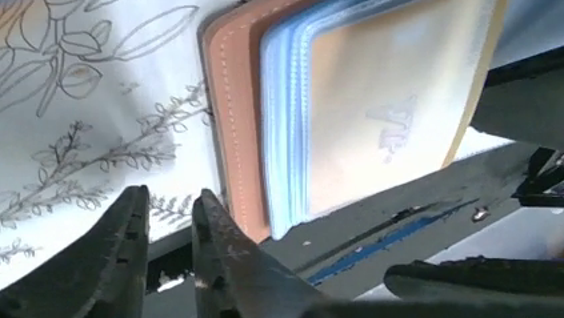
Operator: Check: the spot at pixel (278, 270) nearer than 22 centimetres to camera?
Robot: yes
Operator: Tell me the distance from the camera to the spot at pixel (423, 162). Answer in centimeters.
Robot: It's roughly 20.7 centimetres from the lens.
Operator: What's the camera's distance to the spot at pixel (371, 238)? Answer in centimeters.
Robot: Approximately 29.7 centimetres.
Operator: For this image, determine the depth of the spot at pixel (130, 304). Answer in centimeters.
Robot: Estimated at 11.0 centimetres.
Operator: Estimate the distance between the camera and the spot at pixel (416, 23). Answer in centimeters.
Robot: It's about 15.0 centimetres away.
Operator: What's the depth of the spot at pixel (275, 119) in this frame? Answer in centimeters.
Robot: Somewhere near 15.3 centimetres.
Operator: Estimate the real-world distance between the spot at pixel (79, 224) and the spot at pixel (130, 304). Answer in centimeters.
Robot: Around 5.1 centimetres.
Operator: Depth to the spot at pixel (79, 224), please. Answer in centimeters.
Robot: Its depth is about 15.3 centimetres.
